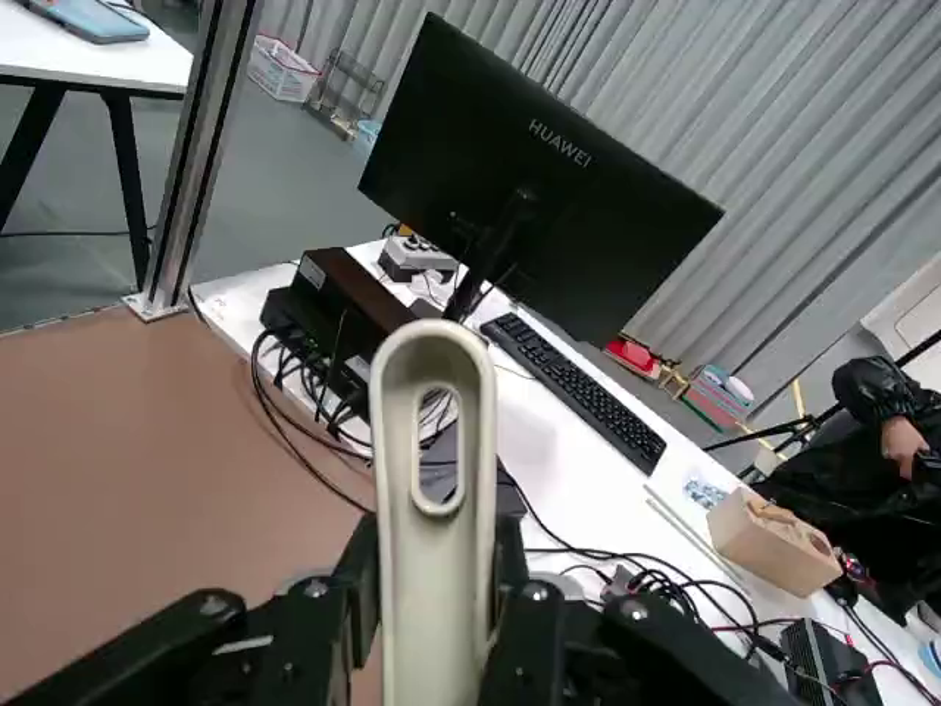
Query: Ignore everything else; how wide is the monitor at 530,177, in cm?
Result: roughly 27.6 cm
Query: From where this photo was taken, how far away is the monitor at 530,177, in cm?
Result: roughly 89.2 cm
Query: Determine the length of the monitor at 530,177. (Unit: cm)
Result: roughly 52.4 cm
